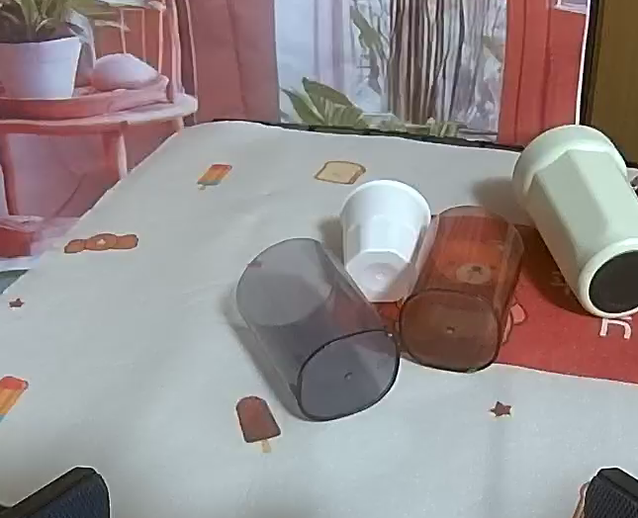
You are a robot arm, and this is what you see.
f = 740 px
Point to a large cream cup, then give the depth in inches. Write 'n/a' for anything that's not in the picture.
(x=594, y=232), 17 inches
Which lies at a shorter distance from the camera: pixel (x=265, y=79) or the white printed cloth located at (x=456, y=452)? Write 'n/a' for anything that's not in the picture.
The white printed cloth located at (x=456, y=452).
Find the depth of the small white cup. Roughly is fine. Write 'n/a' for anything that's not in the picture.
18 inches.
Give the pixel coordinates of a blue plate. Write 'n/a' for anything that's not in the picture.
n/a
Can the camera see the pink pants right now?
No.
